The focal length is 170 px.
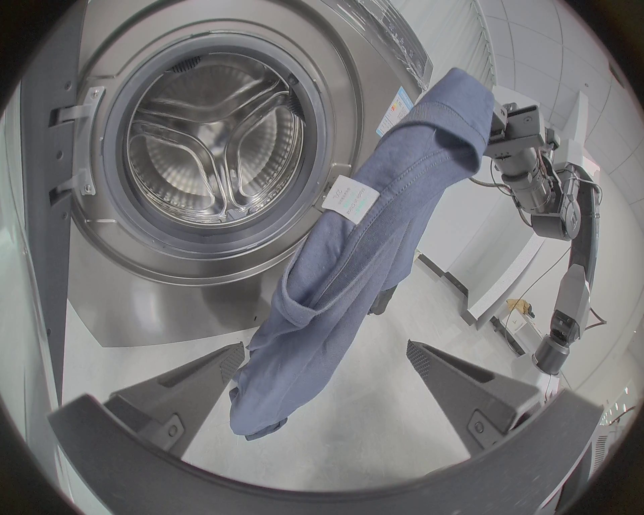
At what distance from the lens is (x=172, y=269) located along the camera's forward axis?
0.235 m

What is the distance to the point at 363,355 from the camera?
0.601 m

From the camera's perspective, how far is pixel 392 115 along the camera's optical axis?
25.9 cm

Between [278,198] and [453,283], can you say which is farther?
[453,283]

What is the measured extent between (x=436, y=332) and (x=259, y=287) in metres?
1.125

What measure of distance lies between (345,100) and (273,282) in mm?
390

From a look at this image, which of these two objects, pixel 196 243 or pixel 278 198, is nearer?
pixel 196 243

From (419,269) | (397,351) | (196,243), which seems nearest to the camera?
(196,243)

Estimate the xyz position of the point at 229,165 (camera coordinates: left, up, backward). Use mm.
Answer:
(259, 257, -419)

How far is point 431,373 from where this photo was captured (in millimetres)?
69

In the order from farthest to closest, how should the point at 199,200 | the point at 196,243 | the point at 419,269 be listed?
1. the point at 419,269
2. the point at 199,200
3. the point at 196,243

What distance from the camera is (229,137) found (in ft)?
1.201

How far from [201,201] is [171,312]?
325mm

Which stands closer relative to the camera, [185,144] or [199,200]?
[185,144]

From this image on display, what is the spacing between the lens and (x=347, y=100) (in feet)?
0.692

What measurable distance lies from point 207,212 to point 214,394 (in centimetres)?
54.0

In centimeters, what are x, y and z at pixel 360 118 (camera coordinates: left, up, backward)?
(-6.5, 23.4, -24.0)

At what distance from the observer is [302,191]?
0.293 meters

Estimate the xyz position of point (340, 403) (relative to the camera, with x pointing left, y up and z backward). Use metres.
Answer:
(-0.055, -0.432, -0.418)

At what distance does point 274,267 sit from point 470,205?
2455 mm

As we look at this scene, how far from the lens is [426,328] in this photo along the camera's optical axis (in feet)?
3.056

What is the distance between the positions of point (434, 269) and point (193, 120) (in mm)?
2623

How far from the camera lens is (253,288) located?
0.378 metres
